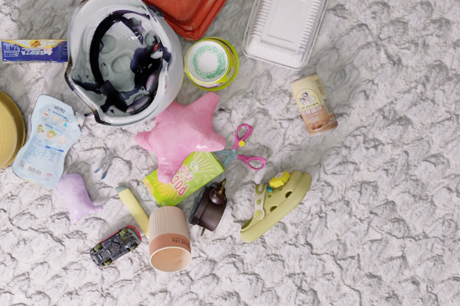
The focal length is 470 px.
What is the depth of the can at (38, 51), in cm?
96.4
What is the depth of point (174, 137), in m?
0.89
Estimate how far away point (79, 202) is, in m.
0.98
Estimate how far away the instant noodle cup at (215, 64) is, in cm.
89.5
